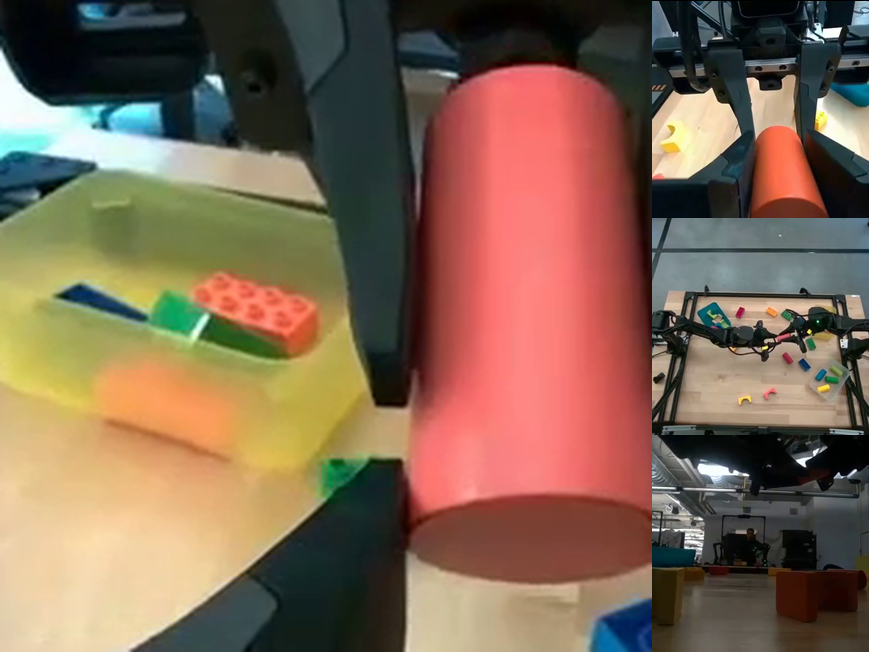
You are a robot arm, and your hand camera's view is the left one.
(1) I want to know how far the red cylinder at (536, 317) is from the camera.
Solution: 9.5 centimeters
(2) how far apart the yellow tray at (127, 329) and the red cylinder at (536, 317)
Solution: 31.3 centimeters
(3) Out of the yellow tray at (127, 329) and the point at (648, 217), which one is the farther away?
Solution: The yellow tray at (127, 329)
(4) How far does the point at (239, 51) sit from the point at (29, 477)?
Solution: 30.9 centimeters
